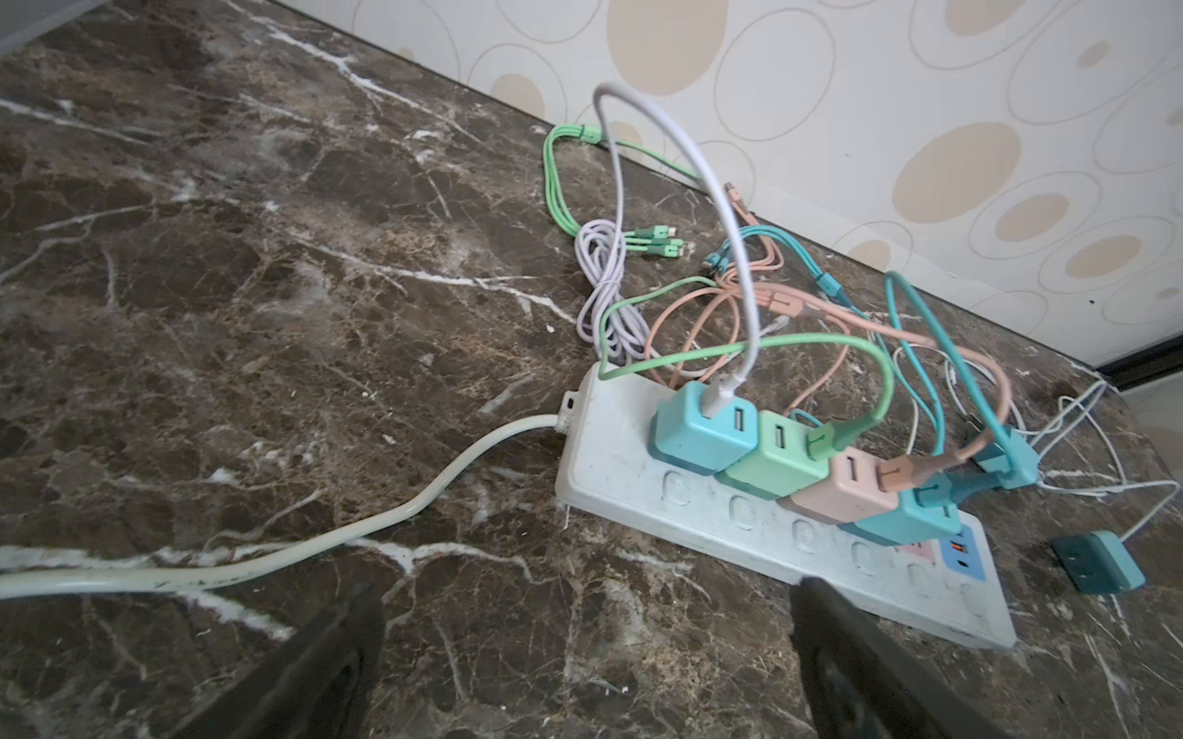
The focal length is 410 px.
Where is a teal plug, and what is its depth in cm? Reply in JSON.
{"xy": [696, 442], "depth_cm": 20.4}
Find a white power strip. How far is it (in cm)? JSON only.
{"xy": [901, 583], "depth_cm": 24.6}
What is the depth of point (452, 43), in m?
0.394
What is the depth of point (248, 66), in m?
0.310
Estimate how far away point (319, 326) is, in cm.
23.5
